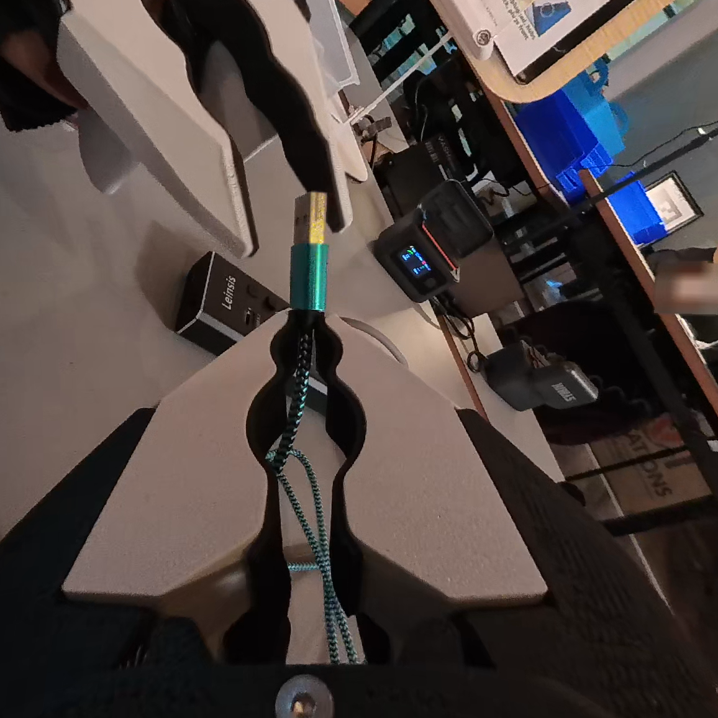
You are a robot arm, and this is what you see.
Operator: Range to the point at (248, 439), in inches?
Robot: Approximately 3.4 in.
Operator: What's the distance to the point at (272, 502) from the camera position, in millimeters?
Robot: I'd say 76 mm.
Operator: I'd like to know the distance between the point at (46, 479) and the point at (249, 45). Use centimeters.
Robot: roughly 16.1 cm
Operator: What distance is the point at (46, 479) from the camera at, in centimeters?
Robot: The depth is 17.2 cm.
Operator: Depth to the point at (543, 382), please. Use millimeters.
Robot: Estimated at 547 mm.
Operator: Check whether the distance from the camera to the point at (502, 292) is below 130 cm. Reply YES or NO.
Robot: YES
